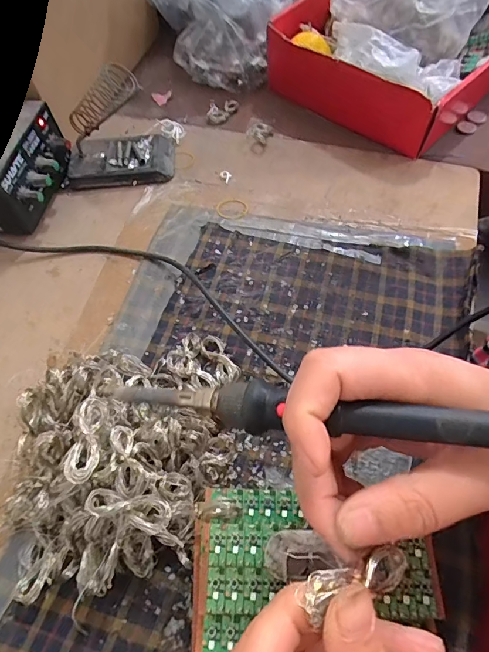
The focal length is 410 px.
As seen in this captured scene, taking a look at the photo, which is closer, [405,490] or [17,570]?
[405,490]

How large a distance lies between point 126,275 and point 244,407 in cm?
24.5

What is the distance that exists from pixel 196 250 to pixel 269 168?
0.13 m

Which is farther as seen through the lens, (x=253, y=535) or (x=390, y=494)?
(x=253, y=535)

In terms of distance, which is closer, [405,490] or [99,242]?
[405,490]

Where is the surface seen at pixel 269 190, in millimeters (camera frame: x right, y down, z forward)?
(25, -139, 420)

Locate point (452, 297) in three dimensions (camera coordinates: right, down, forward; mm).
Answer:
(174, -24, 344)

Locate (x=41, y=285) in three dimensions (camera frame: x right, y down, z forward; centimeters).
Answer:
(-18.6, -3.7, 37.8)

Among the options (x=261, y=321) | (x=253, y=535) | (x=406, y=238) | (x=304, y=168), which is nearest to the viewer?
(x=253, y=535)

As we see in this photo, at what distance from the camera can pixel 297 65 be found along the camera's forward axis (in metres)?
0.44

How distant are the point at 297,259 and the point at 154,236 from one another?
140 mm

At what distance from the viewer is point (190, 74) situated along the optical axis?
523 mm

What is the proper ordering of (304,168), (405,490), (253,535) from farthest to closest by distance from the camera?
(304,168)
(253,535)
(405,490)

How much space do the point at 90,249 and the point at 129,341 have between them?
0.11 m

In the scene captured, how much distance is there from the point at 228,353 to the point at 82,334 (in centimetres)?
12.7

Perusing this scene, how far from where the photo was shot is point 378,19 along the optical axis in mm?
452

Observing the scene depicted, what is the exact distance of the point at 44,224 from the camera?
0.41 metres

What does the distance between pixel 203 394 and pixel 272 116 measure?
408 mm

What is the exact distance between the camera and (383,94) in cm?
39.5

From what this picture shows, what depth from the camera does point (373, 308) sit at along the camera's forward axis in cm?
34.3

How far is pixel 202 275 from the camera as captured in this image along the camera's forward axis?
368mm

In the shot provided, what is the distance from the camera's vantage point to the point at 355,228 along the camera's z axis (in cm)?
38.9

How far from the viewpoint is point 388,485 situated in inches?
6.10
